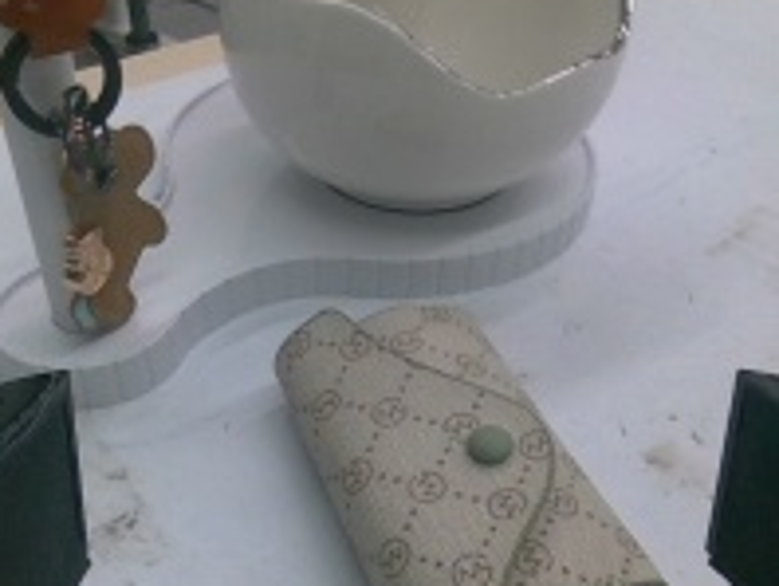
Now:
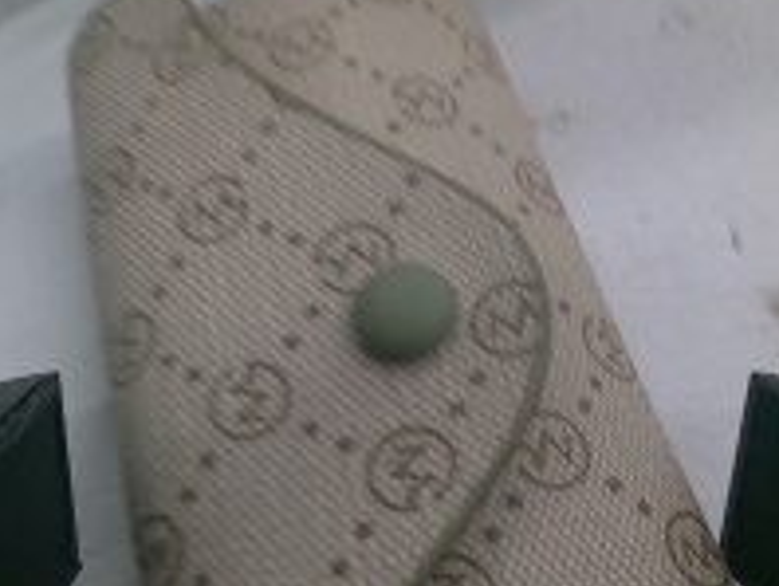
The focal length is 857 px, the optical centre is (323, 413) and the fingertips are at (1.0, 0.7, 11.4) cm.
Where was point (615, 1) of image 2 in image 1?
[539, 317]
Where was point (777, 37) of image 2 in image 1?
[625, 333]
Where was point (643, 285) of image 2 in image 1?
[581, 451]
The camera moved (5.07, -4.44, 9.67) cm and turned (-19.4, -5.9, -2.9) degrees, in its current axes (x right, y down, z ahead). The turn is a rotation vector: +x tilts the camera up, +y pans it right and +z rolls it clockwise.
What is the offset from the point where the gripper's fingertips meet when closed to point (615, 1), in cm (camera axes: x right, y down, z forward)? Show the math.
In image 1: (539, 317)
Lens distortion: small
Without the rotation = (539, 317) rotated by (19.4, 5.9, 2.9) degrees = (678, 5)
Parallax in x = 678 - 615 = 63 px
Pixels from centre = 678 - 323 = 355 px
Depth = (focal length × move right - pixels from centre × move ahead) / parallax = (857 × 5.07 - 355 × 9.67) / 63 = (4344.99 - 3432.85) / 63 = 912.14 / 63 = 14.5 cm
Right of the camera = (x - centre x) × depth / focal length = (615 - 323) × 14.5 / 857 = 4.9 cm
Down from the camera = (y - centre y) × depth / focal length = (1 - 413) × 14.5 / 857 = -7.0 cm
From the fingertips = (right, down, depth) - fingertips = (4.9, -7.0, 14.5) - (1.0, 0.7, 11.4) = (3.9, -7.7, 3.1) cm
Would closing now pinch that exact spot? no
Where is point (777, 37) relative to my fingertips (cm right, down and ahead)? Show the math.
In image 1: (625, 333)
Lens distortion: small
Without the rotation = (625, 333) rotated by (19.4, 5.9, 2.9) degrees = (776, 28)
Parallax in y = 28 - 37 = -9 px, too small to triangulate
Estimated depth ≈ 14.4 cm
Right of the camera = (x - centre x) × depth / focal length = (777 - 323) × 14.4 / 857 = 7.6 cm
Down from the camera = (y - centre y) × depth / focal length = (37 - 413) × 14.4 / 857 = -6.3 cm
From the fingertips = (right, down, depth) - fingertips = (7.6, -6.3, 14.4) - (1.0, 0.7, 11.4) = (6.6, -7.0, 3.0) cm
Would closing now pinch that exact spot? no
